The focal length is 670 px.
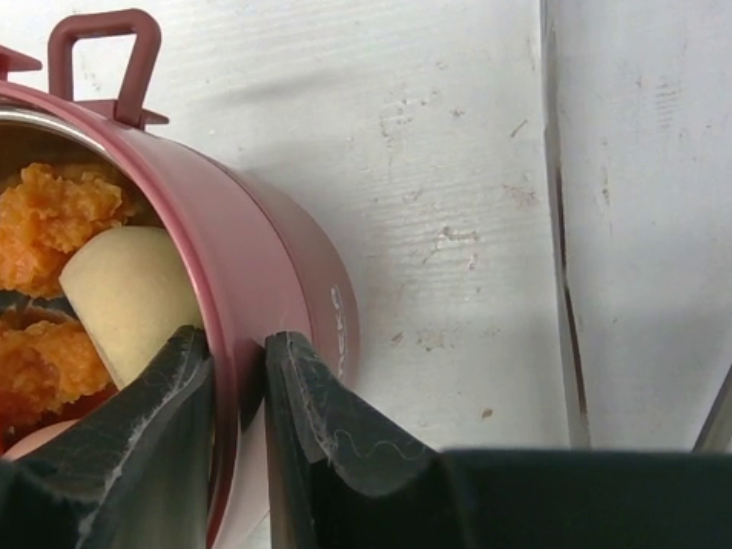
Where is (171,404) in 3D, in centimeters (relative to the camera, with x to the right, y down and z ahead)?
(-2.8, 1.9, 9.4)

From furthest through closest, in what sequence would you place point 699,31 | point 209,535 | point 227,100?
point 227,100 → point 699,31 → point 209,535

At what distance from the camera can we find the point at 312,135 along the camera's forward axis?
29.2 cm

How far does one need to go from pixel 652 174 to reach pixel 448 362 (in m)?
0.105

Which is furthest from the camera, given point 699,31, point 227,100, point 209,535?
point 227,100

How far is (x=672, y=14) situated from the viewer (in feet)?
0.878

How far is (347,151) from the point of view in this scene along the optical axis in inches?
11.39

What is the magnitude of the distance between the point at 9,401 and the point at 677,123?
25.0 cm

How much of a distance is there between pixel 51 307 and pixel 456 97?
0.183 meters

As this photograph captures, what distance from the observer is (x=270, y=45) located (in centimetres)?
29.5

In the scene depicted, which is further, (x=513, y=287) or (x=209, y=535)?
(x=513, y=287)

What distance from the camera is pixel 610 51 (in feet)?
0.891

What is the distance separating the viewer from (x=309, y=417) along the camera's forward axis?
0.303ft

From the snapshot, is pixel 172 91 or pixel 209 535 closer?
pixel 209 535

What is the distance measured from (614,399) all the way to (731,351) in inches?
1.68

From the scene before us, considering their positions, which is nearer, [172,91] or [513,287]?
[513,287]

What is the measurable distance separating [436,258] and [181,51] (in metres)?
0.152

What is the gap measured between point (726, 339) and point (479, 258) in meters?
0.091

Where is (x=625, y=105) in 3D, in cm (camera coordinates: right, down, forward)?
(9.7, -6.5, 27.1)

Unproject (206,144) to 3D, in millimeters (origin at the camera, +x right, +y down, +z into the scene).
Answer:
(-74, -60, 300)

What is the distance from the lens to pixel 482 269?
0.280 m

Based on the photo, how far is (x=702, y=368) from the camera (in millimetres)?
267

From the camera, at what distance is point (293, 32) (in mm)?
293
